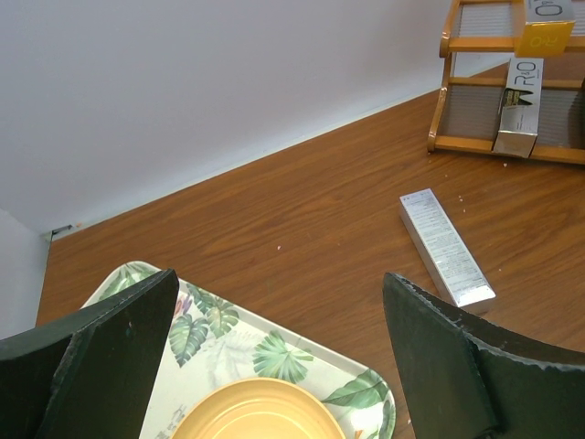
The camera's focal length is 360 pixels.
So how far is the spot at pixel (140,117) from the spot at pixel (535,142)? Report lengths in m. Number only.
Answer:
0.588
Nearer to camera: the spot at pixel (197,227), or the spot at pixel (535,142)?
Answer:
spot at pixel (535,142)
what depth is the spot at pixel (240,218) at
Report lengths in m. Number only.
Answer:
0.577
